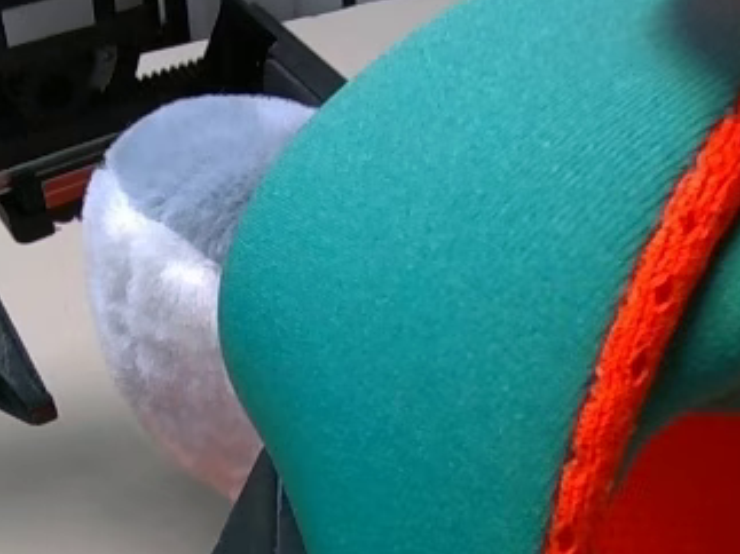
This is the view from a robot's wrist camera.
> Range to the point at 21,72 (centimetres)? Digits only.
19.6
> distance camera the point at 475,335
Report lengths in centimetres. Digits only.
6.8
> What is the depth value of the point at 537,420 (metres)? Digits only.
0.065
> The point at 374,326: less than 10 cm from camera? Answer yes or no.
Yes
